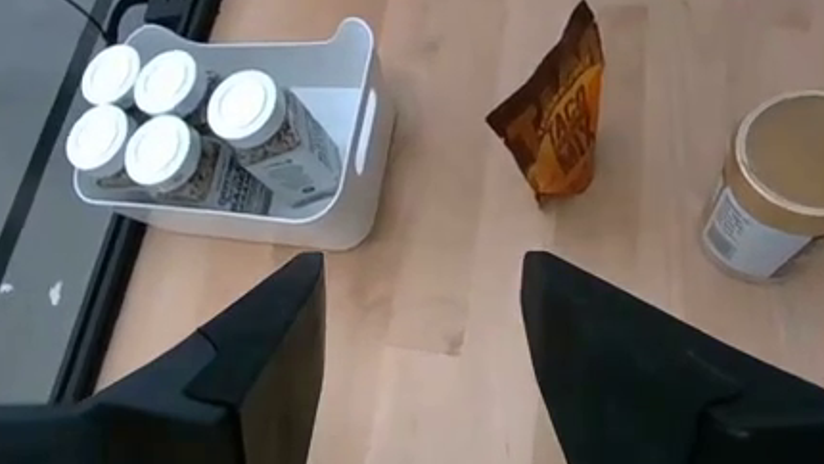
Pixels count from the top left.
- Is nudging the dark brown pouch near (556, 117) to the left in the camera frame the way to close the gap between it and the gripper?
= yes
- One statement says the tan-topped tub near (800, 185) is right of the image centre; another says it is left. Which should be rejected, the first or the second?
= the second
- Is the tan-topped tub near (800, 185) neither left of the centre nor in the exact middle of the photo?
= yes
